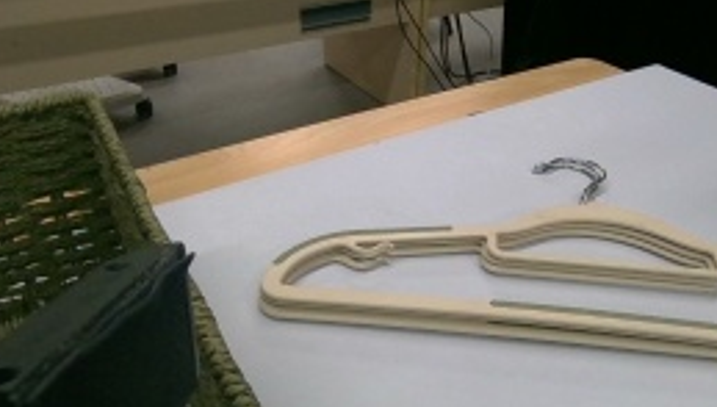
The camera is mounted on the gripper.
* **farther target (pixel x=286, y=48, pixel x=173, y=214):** pixel x=286, y=48
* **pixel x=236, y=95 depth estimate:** 2.10 meters
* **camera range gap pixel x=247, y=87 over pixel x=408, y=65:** 0.29 meters
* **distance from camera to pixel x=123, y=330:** 0.07 meters
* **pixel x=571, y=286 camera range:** 0.37 meters
